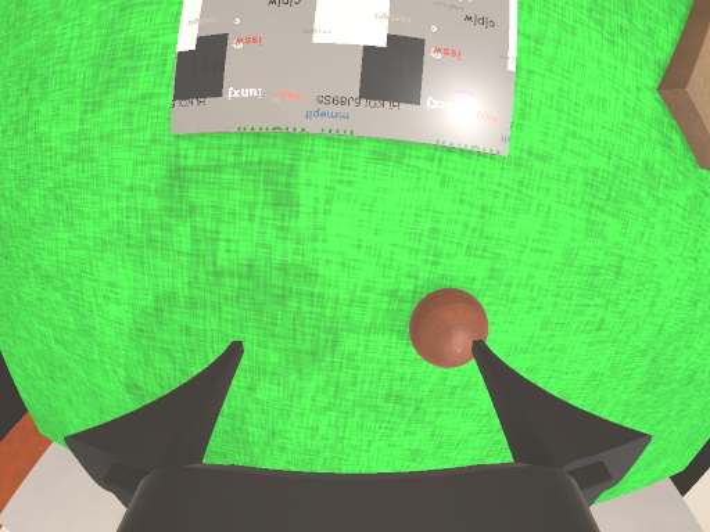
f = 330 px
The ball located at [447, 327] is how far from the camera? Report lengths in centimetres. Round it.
Close to 14 cm.

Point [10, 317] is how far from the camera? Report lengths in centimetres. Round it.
Close to 19 cm.

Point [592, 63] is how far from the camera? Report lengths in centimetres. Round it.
Close to 12 cm.

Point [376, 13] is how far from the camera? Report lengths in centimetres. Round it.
Close to 11 cm.

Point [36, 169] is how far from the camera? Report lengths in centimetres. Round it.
Close to 15 cm.

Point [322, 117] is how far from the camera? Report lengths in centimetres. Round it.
Close to 13 cm.

